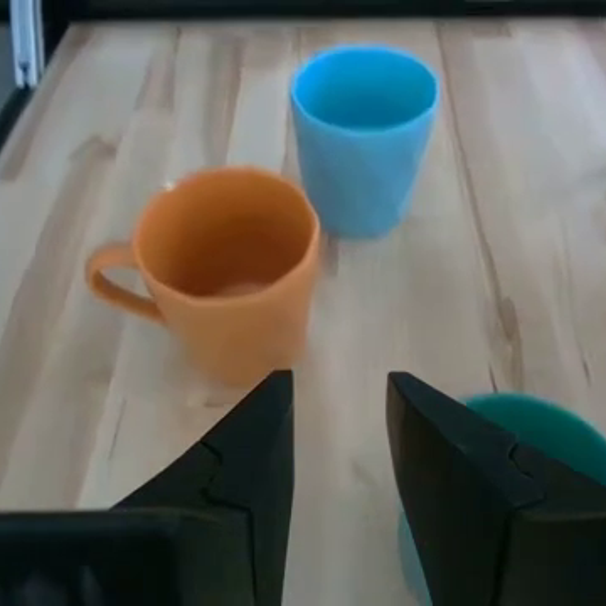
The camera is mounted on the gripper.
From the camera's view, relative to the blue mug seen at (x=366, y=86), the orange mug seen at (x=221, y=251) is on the left.
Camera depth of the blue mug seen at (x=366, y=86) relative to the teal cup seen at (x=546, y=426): farther.
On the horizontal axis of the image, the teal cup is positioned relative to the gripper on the right.
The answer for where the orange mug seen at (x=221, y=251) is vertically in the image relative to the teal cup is up.
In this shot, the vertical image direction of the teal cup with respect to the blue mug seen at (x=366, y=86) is down.
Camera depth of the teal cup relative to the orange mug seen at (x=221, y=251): closer.
